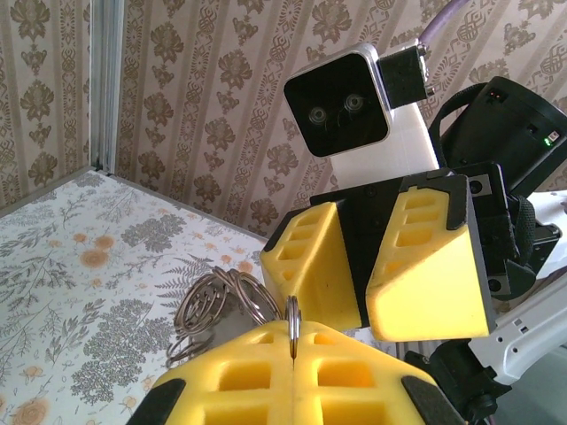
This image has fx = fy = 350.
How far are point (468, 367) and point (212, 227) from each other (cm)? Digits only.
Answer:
50.9
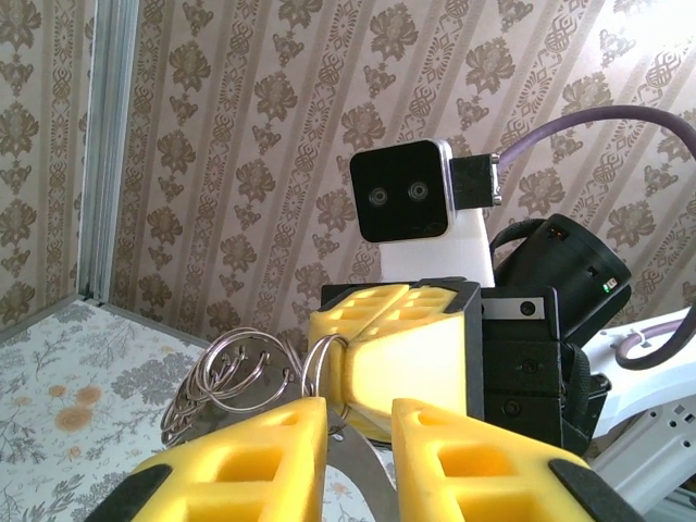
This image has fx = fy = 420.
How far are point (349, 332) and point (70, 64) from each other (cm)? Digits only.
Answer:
69.5
